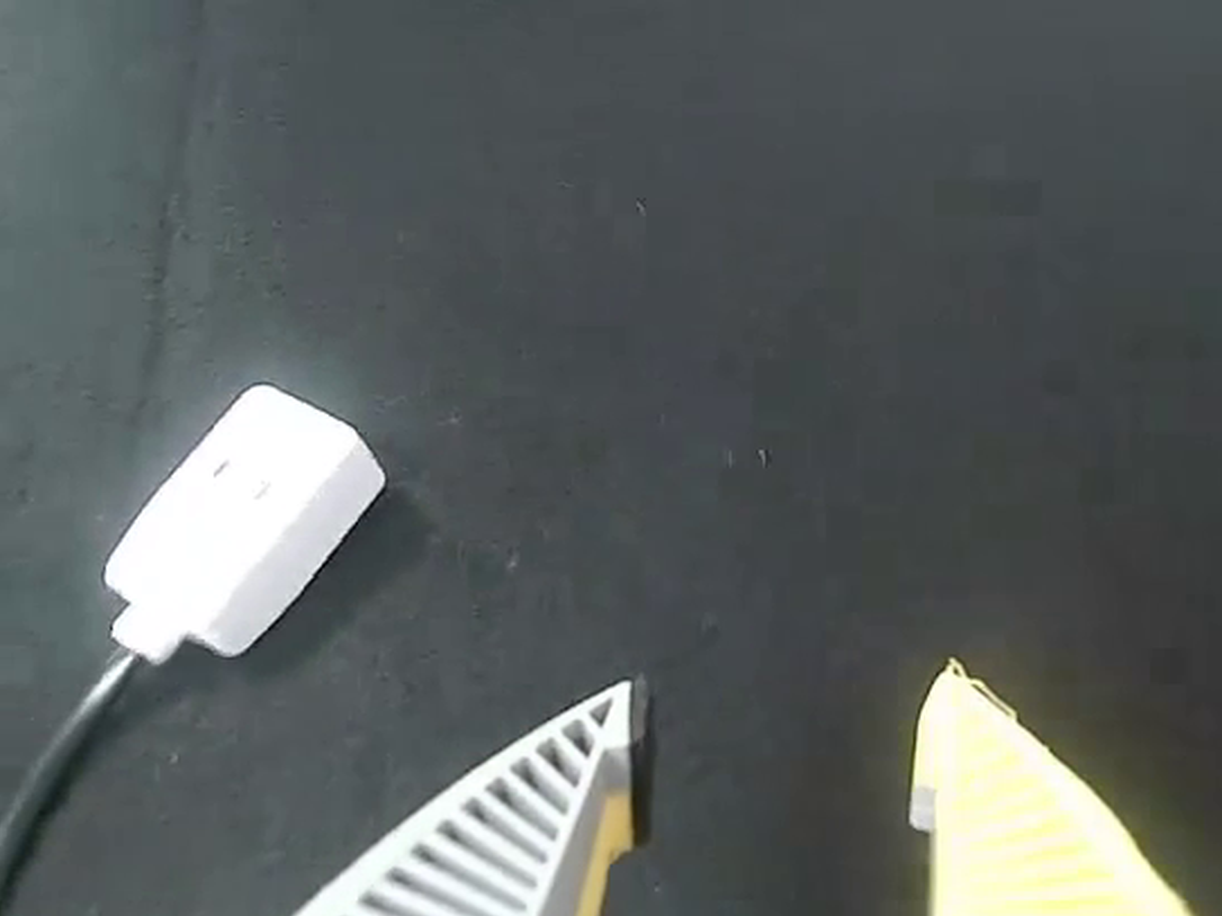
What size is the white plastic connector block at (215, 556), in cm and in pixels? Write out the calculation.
True size ≈ 5.9 cm
Edge pixels: (138, 651), (330, 416)
Size in the image = √((330 - 138)² + (651 - 416)²) = 303 px
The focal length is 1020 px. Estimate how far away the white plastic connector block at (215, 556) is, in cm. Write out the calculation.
Depth = focal length × true size / size in the image = 1020 × 5.9 / 303 = 19.9 cm
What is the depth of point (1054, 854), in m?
0.10
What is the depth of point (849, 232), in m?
0.27
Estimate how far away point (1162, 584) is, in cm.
21.1
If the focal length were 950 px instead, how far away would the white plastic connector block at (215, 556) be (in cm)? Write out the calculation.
Depth = focal length × true size / size in the image = 950 × 5.9 / 303 = 18.5 cm
